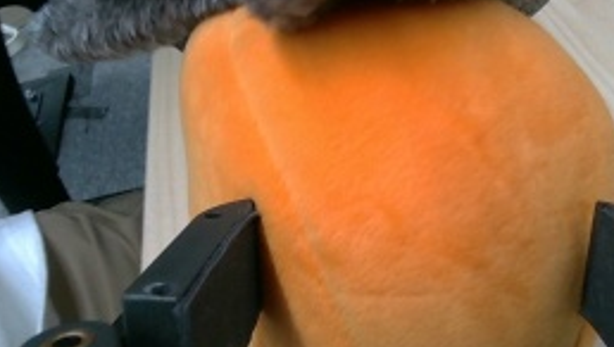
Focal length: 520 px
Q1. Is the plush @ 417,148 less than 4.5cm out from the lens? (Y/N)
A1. N.

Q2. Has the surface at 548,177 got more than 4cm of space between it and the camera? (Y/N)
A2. Y.

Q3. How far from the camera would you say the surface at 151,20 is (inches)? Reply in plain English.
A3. The distance from the camera to the surface at 151,20 is 5.8in.

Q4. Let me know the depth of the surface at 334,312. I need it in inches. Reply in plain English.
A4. In camera coordinates, the surface at 334,312 has a depth of 3.2in.

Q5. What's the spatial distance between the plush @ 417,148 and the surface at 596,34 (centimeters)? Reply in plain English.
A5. The straight-line distance between the plush @ 417,148 and the surface at 596,34 is 22.6cm.

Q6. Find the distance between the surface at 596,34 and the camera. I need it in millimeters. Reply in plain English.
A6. From the lens, the surface at 596,34 is about 255mm away.

